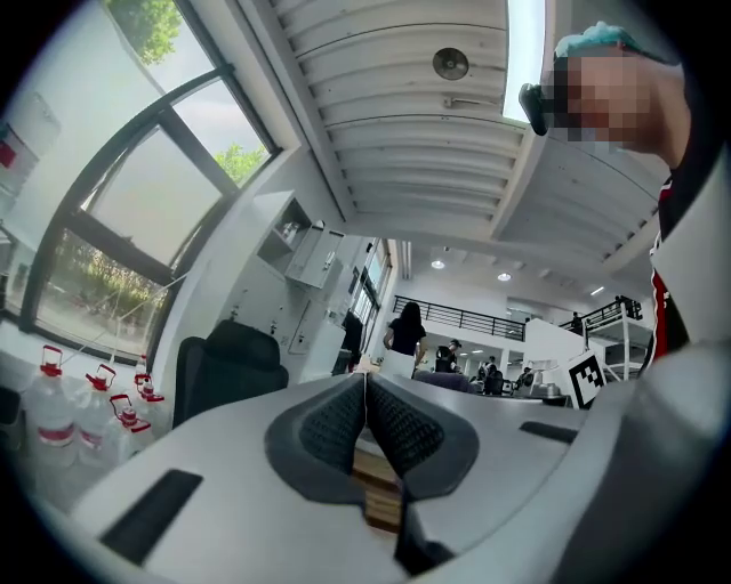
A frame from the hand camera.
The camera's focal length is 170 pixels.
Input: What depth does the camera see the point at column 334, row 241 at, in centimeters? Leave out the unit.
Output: 115.6
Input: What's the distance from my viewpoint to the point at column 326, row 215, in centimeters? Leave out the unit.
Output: 203.2
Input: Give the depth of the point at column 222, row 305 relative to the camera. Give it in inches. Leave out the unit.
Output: 26.9
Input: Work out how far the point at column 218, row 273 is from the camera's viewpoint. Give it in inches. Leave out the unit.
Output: 31.2
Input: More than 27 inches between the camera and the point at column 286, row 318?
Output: Yes.
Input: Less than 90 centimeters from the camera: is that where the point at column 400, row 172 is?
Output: No.
